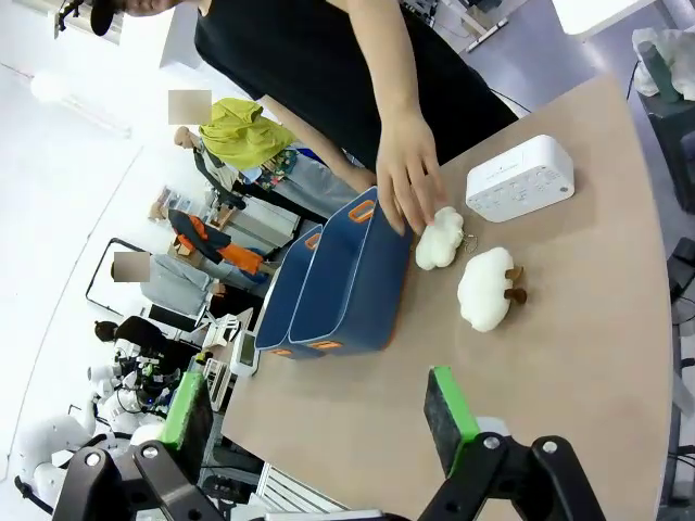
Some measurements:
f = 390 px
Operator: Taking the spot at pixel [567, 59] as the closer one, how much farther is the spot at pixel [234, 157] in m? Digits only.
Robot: 0.53
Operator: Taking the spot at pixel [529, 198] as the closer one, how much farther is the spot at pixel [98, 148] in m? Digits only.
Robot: 3.84
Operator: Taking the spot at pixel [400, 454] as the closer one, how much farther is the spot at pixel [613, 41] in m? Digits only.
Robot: 0.89
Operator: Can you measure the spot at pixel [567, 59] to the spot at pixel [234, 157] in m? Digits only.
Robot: 1.92
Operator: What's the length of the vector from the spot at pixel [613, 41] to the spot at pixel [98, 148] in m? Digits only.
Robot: 5.40
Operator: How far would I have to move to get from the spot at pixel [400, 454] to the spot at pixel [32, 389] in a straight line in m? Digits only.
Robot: 4.82
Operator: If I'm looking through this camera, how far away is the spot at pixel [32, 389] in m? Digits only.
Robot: 3.34
